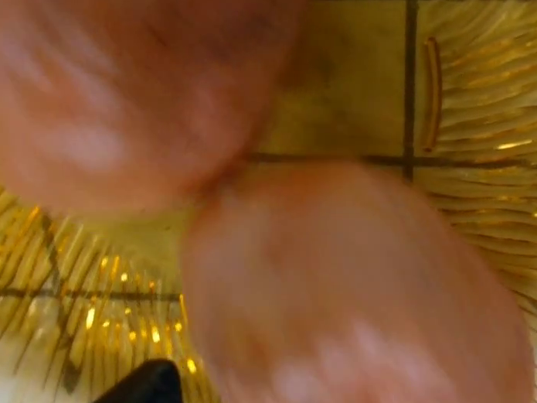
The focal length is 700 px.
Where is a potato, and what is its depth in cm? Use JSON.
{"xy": [360, 326], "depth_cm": 12.5}
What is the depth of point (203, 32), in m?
0.120
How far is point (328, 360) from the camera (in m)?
0.126
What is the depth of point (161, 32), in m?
0.117
